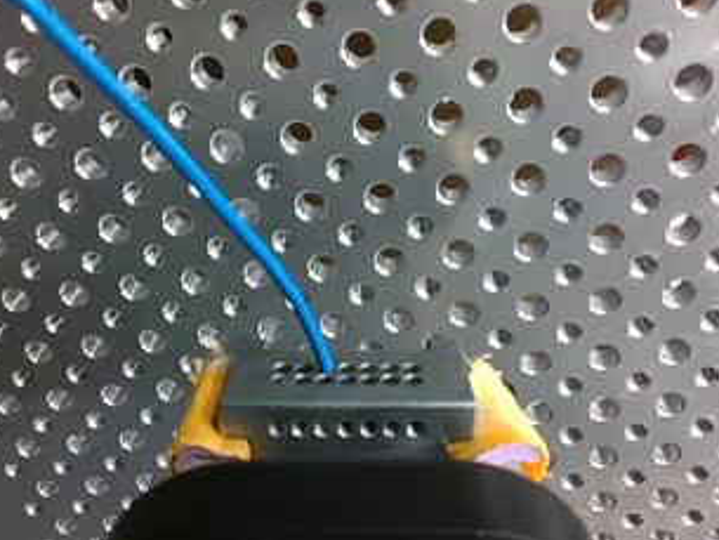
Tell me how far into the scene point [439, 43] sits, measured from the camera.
About 18.4 cm from the camera.
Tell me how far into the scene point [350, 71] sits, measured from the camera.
About 18.5 cm from the camera.
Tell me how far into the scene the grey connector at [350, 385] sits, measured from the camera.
About 11.6 cm from the camera.
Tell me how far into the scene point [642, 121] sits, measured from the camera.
About 18.8 cm from the camera.
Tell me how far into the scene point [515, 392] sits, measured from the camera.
About 23.1 cm from the camera.
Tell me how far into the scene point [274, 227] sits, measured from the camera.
About 20.7 cm from the camera.
